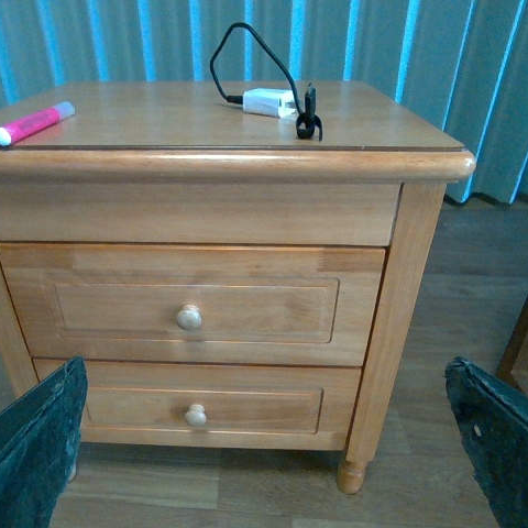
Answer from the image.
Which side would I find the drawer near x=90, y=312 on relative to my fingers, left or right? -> left
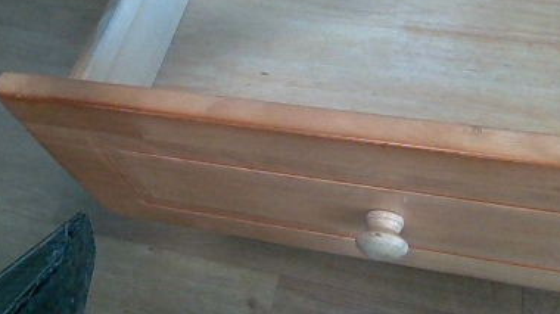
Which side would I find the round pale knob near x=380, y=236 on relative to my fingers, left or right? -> right
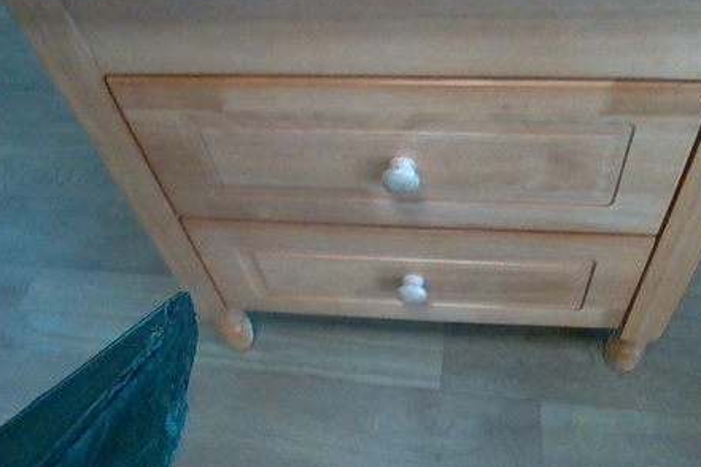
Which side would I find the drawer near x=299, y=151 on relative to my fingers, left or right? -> left
